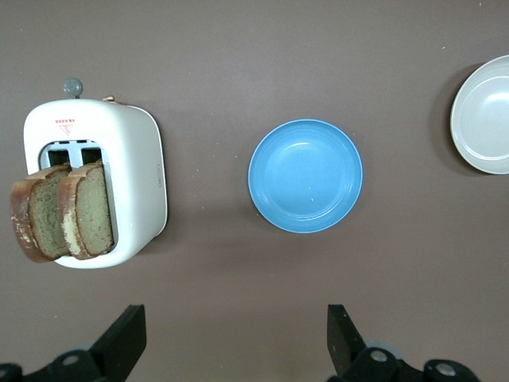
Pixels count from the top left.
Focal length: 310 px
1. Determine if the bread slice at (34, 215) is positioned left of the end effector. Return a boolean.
True
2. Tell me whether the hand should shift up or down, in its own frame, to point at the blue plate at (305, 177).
Up
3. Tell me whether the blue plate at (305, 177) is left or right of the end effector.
Right
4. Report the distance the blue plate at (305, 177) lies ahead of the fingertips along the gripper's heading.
Approximately 39.3 centimetres
